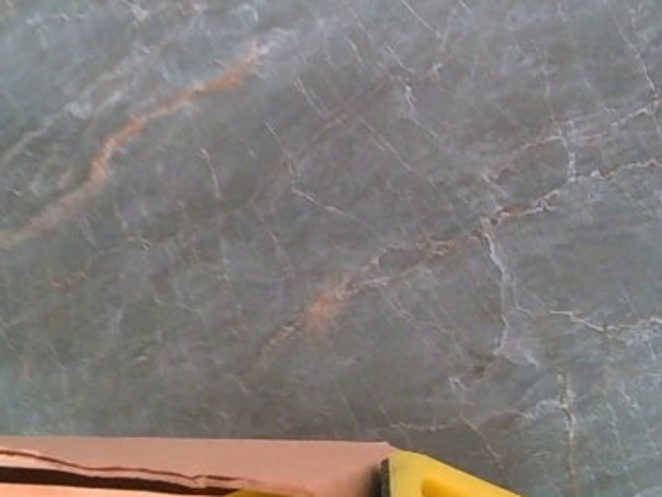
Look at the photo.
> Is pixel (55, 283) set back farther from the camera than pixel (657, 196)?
Yes
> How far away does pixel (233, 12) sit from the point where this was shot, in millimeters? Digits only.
268
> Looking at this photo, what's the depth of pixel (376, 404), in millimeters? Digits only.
219
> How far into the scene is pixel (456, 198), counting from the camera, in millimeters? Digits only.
224
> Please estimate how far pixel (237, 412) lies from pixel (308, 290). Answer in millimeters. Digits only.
49
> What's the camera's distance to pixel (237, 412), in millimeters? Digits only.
234
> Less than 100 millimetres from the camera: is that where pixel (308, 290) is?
No
